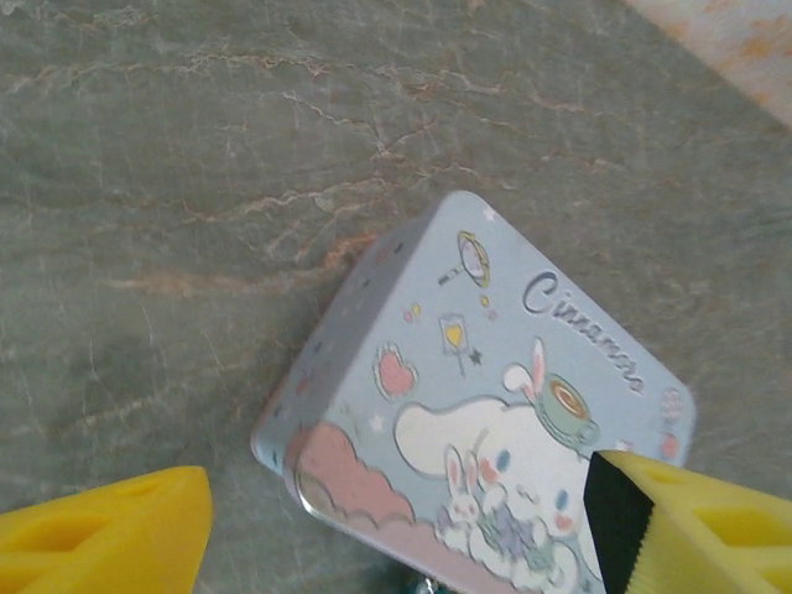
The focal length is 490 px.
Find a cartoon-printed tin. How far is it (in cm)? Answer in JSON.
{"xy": [438, 417], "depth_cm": 17.0}
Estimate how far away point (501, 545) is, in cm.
17.7
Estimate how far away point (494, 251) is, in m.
0.191
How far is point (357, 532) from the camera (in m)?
0.152
